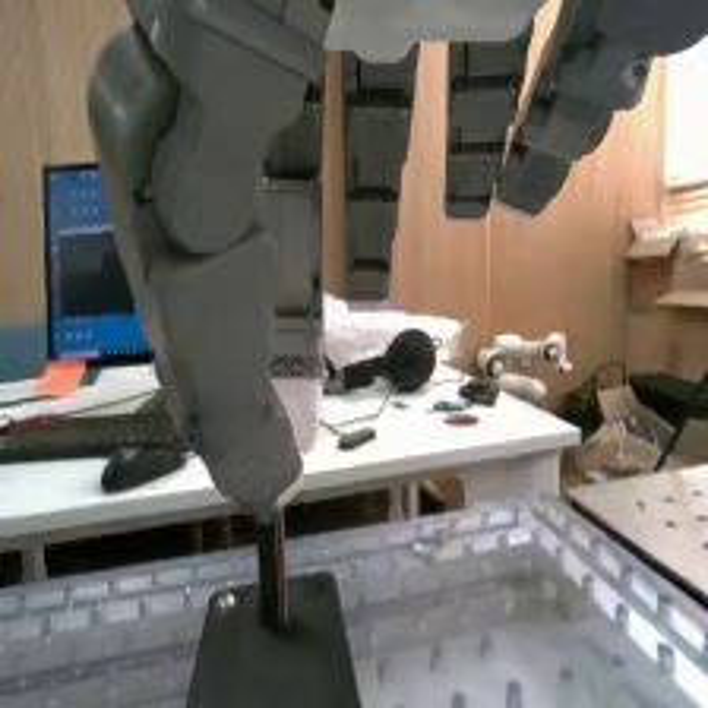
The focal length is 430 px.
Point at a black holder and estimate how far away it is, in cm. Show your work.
Position in the image: (276, 655)
Edges: (200, 640), (346, 640)
Apparent size = 346 - 200 = 146 px
Physical size ~ 7.0 cm
Distance from the camera = focal length * physical size / apparent size = 430 * 7.0 / 146 = 20.6 cm
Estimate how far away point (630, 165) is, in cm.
283.4
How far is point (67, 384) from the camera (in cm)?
85.1
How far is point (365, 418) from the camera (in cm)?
77.2
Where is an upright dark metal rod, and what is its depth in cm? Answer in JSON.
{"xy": [273, 573], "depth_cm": 20.9}
